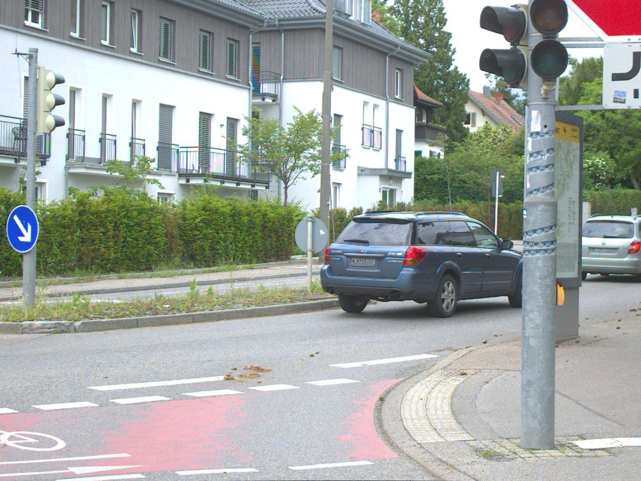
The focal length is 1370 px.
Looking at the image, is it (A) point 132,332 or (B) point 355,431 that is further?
(A) point 132,332

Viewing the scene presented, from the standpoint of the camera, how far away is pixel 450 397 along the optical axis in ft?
38.2

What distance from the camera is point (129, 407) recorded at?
10.9m

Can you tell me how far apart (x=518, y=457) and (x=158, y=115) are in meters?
39.2

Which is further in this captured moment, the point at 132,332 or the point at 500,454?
the point at 132,332

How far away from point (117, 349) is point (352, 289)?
15.3 ft

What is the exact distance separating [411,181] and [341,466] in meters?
56.7

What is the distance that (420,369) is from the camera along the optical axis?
541 inches

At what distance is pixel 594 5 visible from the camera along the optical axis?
29.0 ft

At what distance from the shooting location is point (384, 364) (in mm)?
13979

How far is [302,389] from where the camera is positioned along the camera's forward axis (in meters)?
12.1

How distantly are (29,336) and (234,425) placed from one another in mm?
7113

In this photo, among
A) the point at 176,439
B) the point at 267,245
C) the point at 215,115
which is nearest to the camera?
the point at 176,439

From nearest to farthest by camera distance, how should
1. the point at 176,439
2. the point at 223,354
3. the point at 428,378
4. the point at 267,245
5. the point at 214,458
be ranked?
the point at 214,458 < the point at 176,439 < the point at 428,378 < the point at 223,354 < the point at 267,245

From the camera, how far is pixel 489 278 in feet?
67.1

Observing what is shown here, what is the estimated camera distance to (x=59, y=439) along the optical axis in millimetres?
9309

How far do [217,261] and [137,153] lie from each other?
1015cm

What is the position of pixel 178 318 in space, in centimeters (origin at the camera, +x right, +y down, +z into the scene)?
(-187, 102, 1811)

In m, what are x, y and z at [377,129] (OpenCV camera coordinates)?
(2.66, -5.14, 64.10)

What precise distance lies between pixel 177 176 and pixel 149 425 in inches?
1516

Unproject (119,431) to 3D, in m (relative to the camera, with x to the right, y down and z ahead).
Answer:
(-1.40, 1.33, 9.62)

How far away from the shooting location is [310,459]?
29.1ft

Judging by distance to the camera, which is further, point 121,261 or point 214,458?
point 121,261
